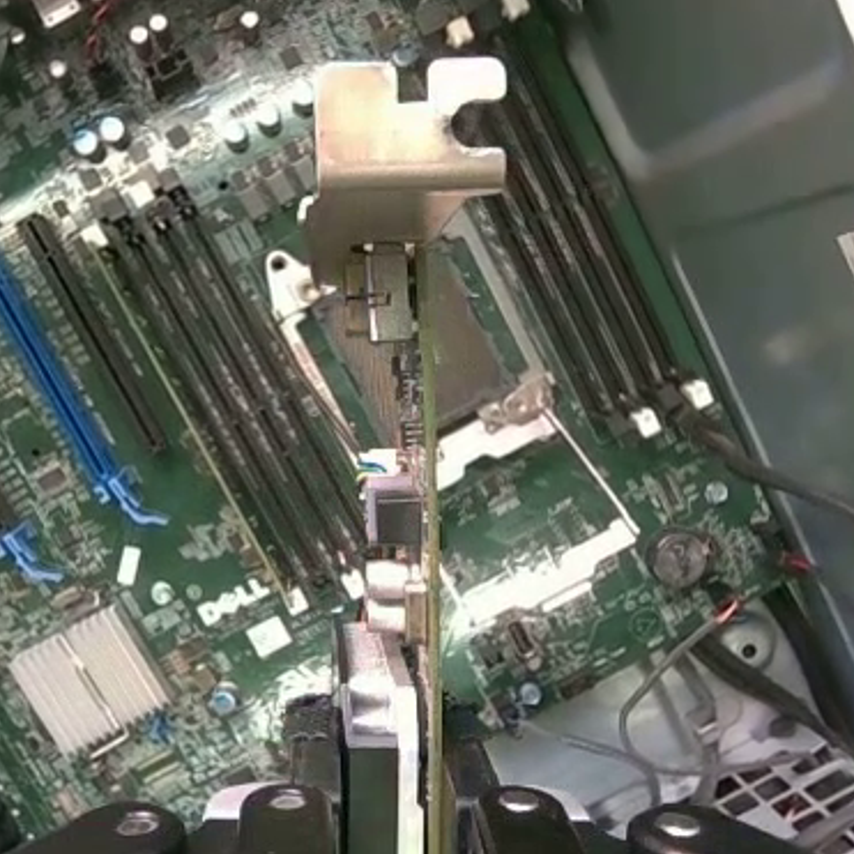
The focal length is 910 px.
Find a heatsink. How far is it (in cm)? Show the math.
Location: (88, 682)
Edges: (37, 717), (145, 652)
Size in pixels = sqrt((145 - 37)^2 + (717 - 652)^2) = 126 px
True size ≈ 4.5 cm
Distance from the camera = focal length * true size / size in pixels = 910 * 4.5 / 126 = 32.5 cm
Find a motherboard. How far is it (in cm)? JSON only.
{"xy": [51, 397], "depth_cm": 31.0}
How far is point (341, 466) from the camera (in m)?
0.321
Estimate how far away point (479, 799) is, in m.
0.115
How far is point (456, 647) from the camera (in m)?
0.333
